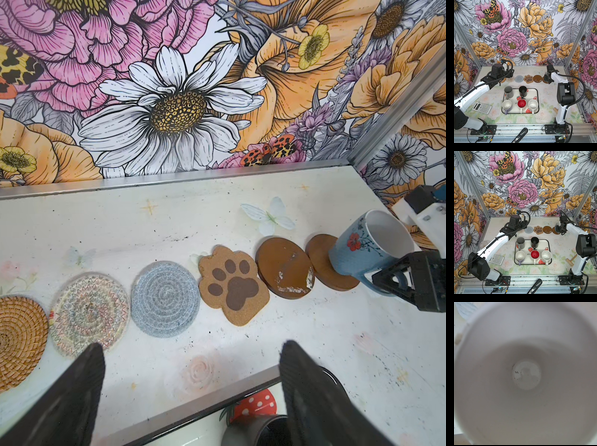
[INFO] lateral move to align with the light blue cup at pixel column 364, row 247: Right: 0.264 metres
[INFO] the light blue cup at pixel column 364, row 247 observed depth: 0.383 metres
